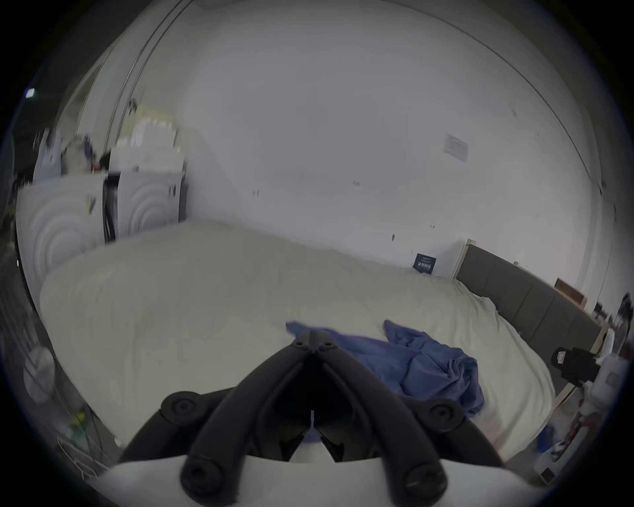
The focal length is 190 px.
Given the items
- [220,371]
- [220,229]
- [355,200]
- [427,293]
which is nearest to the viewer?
[220,371]

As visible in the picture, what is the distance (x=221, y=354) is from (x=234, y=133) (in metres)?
1.367

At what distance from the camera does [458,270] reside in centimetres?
112.8

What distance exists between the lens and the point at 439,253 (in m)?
1.204

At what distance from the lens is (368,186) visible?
112.2 centimetres

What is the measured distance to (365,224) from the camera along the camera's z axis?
1.191m

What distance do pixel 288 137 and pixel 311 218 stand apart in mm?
568

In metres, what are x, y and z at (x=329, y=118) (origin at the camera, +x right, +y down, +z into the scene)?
(0.080, -0.881, 1.009)

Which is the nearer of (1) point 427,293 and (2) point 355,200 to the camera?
(1) point 427,293

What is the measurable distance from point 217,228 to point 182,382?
98.5cm

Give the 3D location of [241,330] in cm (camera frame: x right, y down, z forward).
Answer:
(-17.4, 17.4, 38.5)

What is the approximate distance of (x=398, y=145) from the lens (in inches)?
40.17

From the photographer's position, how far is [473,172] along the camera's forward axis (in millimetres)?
999

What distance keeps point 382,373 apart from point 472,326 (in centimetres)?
54.4

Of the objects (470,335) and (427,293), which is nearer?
(470,335)

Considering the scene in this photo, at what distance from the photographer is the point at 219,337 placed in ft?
1.125

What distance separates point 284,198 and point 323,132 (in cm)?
51.0

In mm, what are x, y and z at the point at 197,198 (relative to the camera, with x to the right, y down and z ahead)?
(-924, -431, 1217)

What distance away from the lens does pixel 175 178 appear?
3.273ft

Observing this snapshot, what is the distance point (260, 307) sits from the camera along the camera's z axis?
0.477 meters

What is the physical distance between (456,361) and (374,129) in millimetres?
1274

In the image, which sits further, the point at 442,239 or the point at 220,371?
the point at 442,239

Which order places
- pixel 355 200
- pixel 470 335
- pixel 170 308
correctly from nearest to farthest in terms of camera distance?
1. pixel 170 308
2. pixel 470 335
3. pixel 355 200
